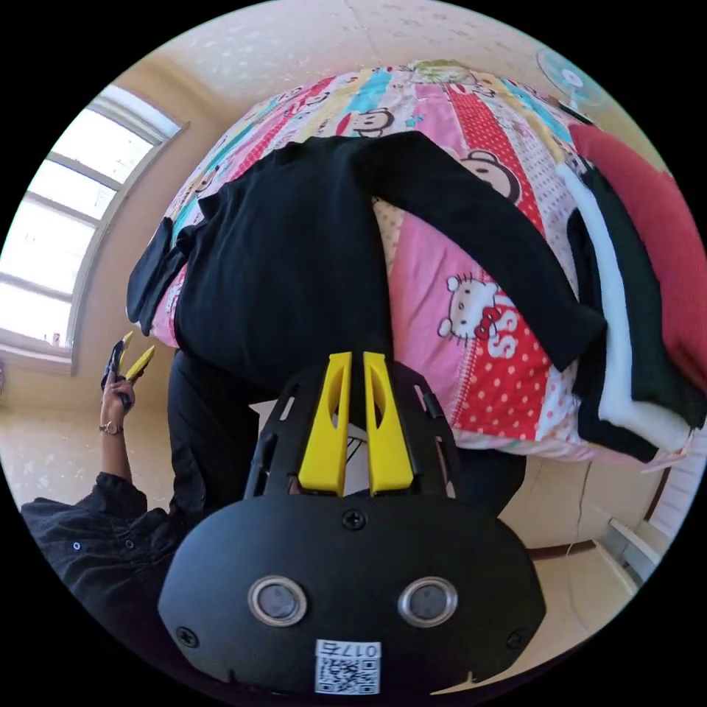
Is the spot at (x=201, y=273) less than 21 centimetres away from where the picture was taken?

No

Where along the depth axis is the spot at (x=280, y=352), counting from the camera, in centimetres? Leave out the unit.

31.4

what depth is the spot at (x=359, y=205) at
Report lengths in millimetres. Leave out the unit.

272

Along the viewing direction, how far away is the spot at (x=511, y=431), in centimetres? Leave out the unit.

21.8

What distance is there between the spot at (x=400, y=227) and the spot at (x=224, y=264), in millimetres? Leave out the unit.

346

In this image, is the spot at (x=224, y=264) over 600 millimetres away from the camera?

No

